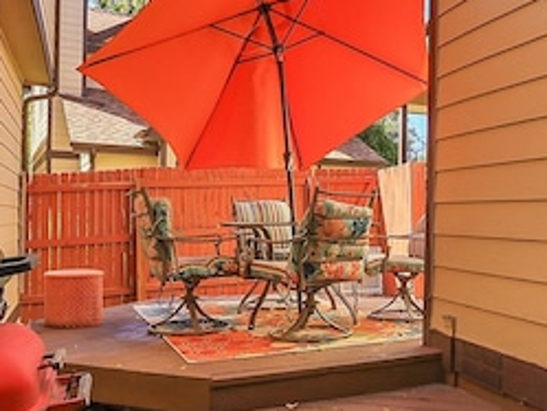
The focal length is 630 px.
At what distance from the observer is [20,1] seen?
5.00 m

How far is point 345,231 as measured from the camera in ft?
12.8

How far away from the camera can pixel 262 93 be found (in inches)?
216

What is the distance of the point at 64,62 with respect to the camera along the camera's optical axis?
374 inches

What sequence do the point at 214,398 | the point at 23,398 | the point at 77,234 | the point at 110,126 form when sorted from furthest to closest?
the point at 110,126 > the point at 77,234 > the point at 214,398 > the point at 23,398

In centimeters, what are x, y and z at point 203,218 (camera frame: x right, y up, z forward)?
(-76, -17, 807)

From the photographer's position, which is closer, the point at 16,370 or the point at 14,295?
the point at 16,370

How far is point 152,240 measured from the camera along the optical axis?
192 inches

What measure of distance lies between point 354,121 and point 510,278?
292cm

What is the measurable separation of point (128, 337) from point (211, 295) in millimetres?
2688

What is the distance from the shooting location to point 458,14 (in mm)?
3335

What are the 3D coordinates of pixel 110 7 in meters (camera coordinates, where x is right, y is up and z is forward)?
(-4.13, 5.35, 19.15)

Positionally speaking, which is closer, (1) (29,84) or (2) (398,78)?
(2) (398,78)

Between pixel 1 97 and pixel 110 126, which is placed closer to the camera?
pixel 1 97

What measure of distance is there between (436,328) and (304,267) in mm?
956

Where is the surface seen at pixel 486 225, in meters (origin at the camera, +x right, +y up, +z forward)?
(1.06, -0.10, 3.01)

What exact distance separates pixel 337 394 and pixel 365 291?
383cm

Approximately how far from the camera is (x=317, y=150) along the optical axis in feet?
18.3

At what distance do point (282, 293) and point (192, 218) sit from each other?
197 centimetres

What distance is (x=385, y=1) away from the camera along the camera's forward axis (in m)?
4.82

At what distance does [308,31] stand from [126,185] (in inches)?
118

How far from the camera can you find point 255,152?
5.48 m

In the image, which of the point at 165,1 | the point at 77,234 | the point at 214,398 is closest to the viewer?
the point at 214,398
